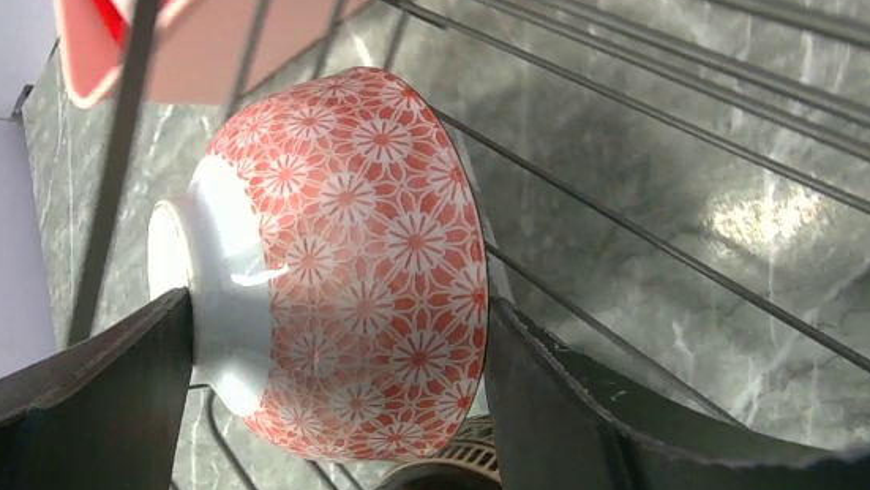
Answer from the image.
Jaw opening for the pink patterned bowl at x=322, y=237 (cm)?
6.5

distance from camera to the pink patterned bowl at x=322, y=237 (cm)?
12.5

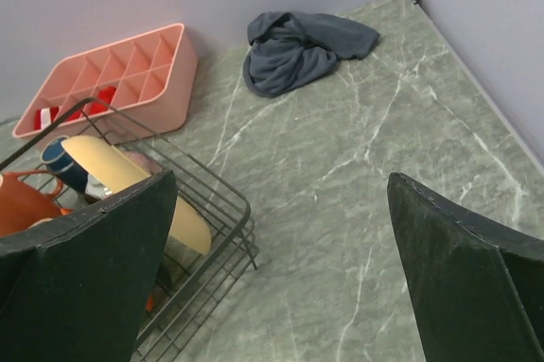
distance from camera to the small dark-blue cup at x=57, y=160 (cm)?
52.9

